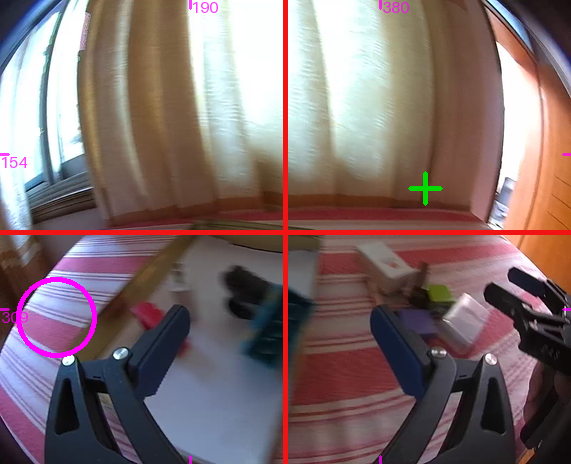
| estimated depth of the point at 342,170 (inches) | 18 |
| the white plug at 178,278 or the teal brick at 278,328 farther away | white plug |
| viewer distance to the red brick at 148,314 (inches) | 7 |
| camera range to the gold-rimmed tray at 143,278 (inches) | 9 |
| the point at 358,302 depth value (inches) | 10 |
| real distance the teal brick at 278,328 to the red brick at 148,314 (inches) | 5 |
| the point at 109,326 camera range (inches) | 7 |
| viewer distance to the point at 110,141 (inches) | 13 |
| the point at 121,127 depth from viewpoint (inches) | 12 |
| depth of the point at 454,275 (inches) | 11 |
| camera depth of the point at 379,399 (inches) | 6 |
